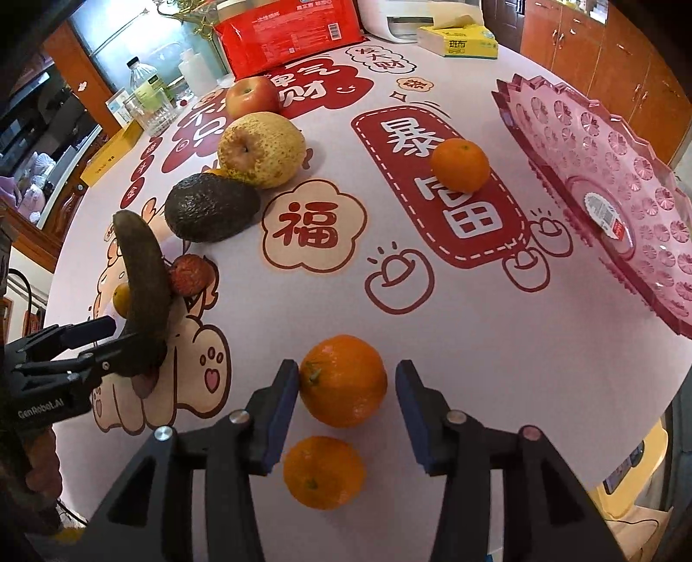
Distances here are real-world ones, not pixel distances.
Estimate the distance that separates pixel x=445, y=138 and pixel x=173, y=361.
My estimate is 304 millimeters.

What is the distance between the camera and pixel x=173, y=361?
Pixel x=173, y=361 sits about 165 millimeters away.

i need the depth for pixel x=416, y=515
I'd estimate 108 millimeters.

Compare the depth of pixel x=203, y=127 and pixel x=433, y=199. Which is farther?
pixel x=203, y=127

I need the depth offset of pixel x=445, y=138 relative to pixel x=549, y=253, please.
My estimate is 55 millimeters.

